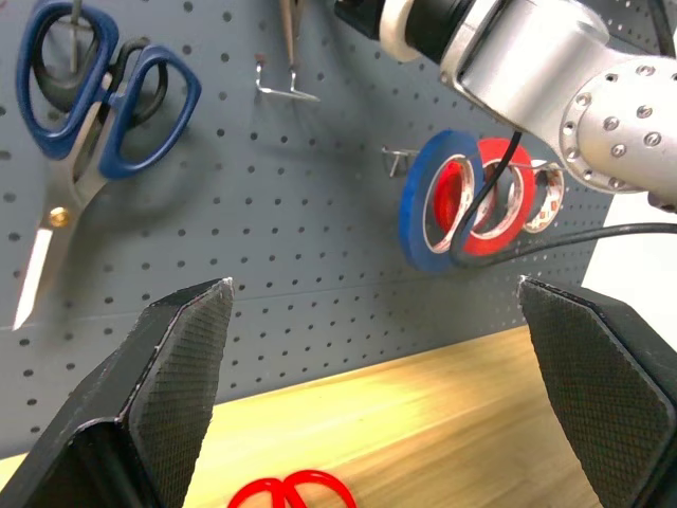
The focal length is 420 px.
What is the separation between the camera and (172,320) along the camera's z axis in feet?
0.246

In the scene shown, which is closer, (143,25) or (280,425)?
(143,25)

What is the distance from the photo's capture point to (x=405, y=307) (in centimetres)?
48.9

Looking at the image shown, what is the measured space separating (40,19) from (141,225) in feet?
0.438

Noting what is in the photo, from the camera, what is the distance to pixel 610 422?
0.070 m

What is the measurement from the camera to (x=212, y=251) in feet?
1.093

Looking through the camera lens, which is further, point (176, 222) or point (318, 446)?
point (318, 446)

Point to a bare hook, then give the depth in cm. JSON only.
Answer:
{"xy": [271, 92], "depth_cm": 30.7}

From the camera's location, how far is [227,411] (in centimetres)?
36.7

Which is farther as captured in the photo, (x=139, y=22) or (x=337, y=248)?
(x=337, y=248)

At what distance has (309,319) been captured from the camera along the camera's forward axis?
0.420 m

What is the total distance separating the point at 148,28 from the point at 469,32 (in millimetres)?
189

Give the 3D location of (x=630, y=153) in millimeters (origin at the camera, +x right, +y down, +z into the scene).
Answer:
(129, -45, 178)

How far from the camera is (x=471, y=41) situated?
0.194 m

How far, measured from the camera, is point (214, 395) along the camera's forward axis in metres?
0.092

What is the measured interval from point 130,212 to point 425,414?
0.319 m

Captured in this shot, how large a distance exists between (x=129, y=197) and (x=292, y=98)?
5.47 inches

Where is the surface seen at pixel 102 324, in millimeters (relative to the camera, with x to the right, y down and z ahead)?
(-173, 50, 309)
